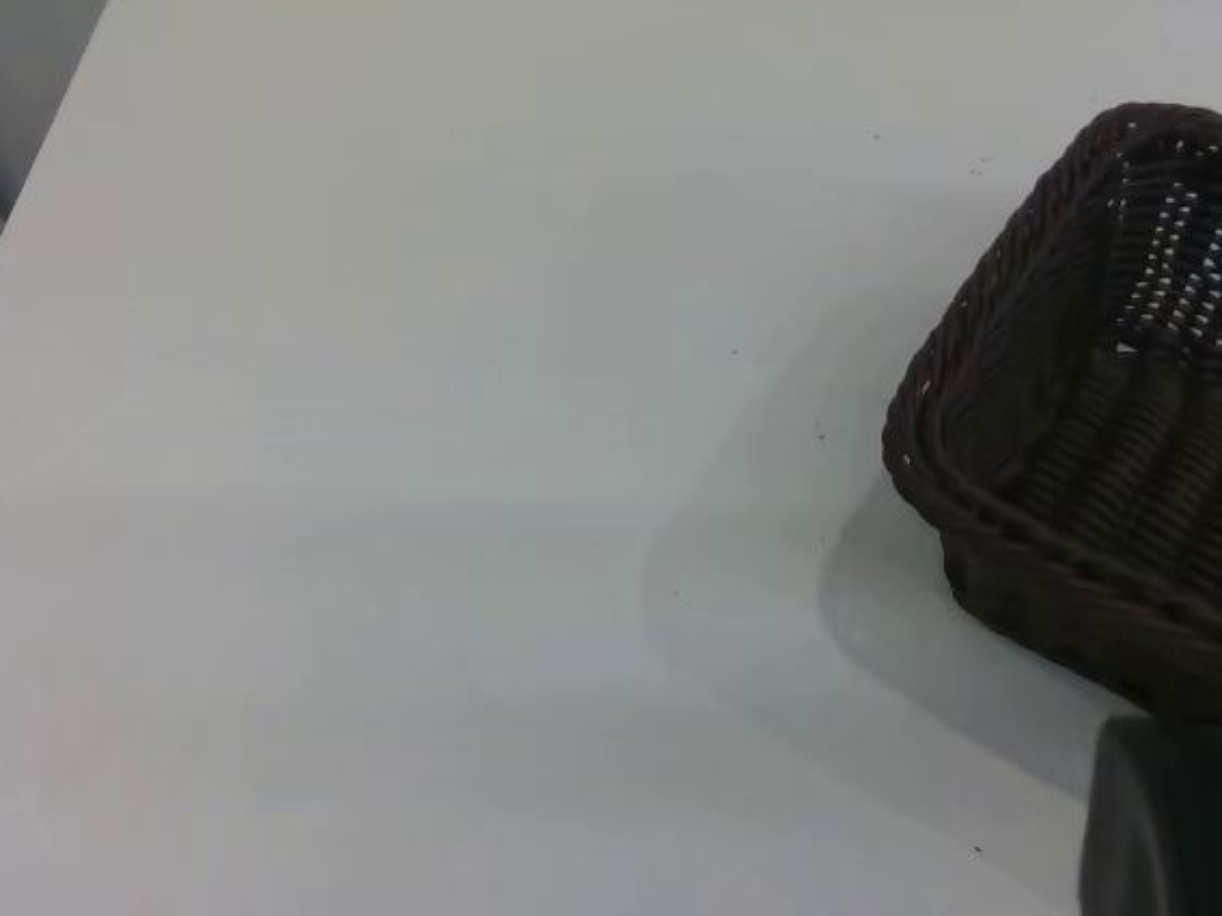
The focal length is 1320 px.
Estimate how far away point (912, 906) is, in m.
0.414
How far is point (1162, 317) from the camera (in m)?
0.511
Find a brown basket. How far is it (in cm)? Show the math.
Pixel: (1128, 421)
Endpoints: (1123, 106), (1123, 692)
Size in the image = 692 - 106 = 586 px
Real size ≈ 21.2 cm
Distance = focal length · real size / size in the image = 1320 · 21.2 / 586 = 47.8 cm
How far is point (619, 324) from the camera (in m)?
0.536
